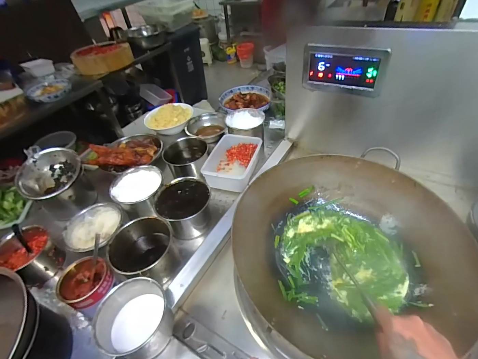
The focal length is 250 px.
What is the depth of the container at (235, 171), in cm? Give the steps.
Endpoints: (243, 135), (217, 189)
Real size: about 20.9 cm
Size in pixels = sqrt((243 - 217)^2 + (189 - 135)^2) = 60 px
Depth = focal length * real size / size in pixels = 250 * 20.9 / 60 = 87.1 cm
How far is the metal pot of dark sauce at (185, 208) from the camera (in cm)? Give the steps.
Endpoints: (182, 177), (182, 239)
Real size: about 18.7 cm
Size in pixels = 239 - 177 = 62 px
Depth = focal length * real size / size in pixels = 250 * 18.7 / 62 = 75.4 cm
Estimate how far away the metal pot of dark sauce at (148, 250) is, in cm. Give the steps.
Endpoints: (106, 256), (180, 256)
Real size: about 18.9 cm
Size in pixels = 180 - 106 = 74 px
Depth = focal length * real size / size in pixels = 250 * 18.9 / 74 = 63.9 cm
